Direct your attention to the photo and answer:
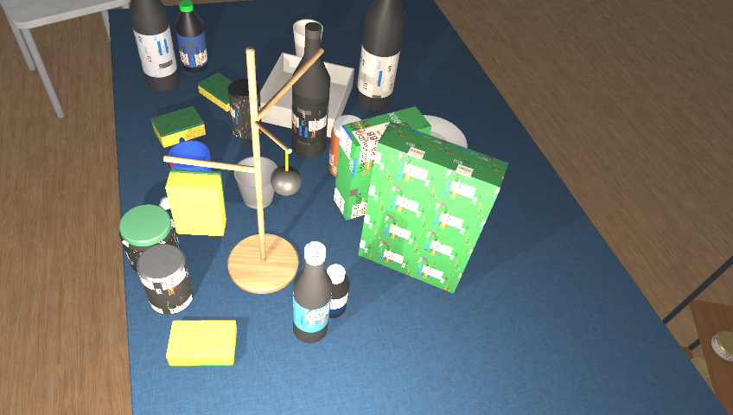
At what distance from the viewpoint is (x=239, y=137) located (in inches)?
47.77

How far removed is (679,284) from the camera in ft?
7.088

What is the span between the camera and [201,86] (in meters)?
1.277

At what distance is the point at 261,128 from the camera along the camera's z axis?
722 mm

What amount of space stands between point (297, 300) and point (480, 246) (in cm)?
42.9

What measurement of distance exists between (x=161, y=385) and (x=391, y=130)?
0.534 m

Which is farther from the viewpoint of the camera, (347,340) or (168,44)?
(168,44)

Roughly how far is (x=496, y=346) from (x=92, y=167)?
73.94 inches

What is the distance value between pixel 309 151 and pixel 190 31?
15.98 inches

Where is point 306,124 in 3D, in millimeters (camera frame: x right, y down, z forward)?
(-124, -171, 1131)

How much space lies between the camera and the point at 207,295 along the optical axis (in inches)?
37.92

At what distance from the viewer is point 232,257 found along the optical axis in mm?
1002

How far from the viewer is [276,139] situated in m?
0.686

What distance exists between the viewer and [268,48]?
1443 millimetres

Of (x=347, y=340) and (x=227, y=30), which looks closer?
(x=347, y=340)

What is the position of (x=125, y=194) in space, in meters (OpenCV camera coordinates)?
(-0.478, -0.027, 1.086)
